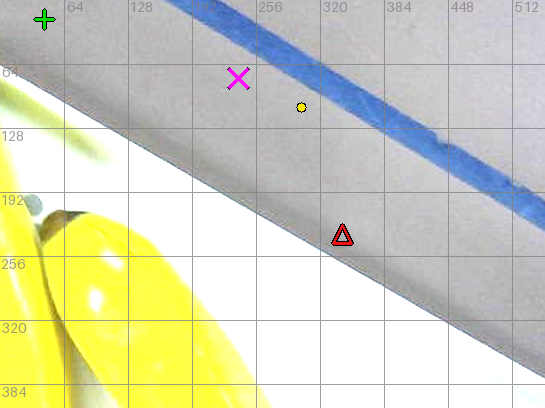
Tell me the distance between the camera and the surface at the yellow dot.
Approx. 0.245 meters.
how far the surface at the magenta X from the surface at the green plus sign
Approx. 0.069 meters.
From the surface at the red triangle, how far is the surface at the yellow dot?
Approx. 0.050 meters.
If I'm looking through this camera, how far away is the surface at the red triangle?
Approx. 0.247 meters.
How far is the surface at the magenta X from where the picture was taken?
Approx. 0.241 meters.
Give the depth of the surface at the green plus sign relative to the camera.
Approx. 0.228 meters.
